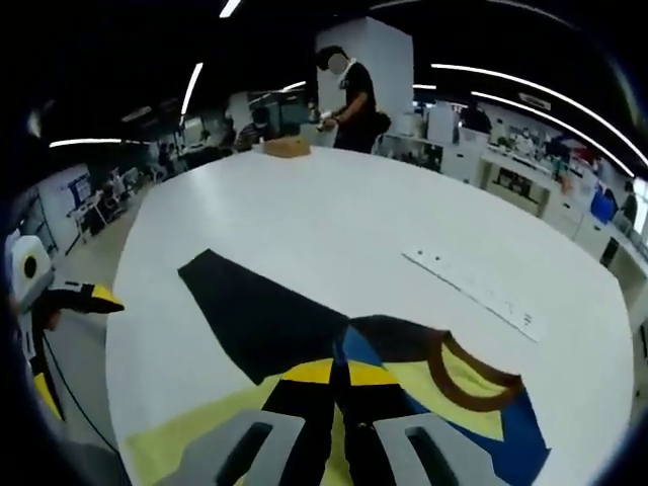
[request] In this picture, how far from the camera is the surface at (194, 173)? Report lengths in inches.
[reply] 41.4 in
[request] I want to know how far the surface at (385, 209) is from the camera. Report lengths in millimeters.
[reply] 507 mm
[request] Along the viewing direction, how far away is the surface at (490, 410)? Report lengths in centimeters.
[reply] 14.3 cm
